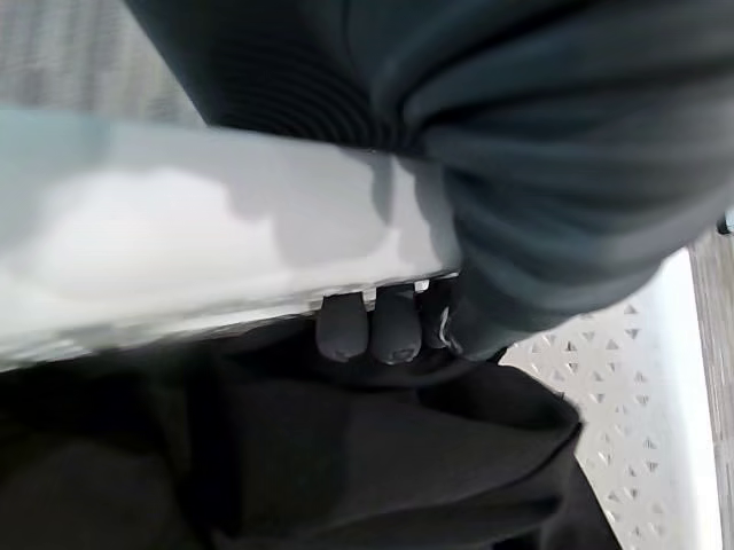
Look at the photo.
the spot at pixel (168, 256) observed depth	0.060 metres
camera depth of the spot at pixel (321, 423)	0.110 metres
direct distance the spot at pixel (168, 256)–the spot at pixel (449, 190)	0.052 metres
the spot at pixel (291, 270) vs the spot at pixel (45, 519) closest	The spot at pixel (291, 270)
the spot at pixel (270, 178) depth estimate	0.065 metres
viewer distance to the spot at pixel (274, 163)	0.065 metres
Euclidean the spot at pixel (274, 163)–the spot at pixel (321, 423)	0.078 metres
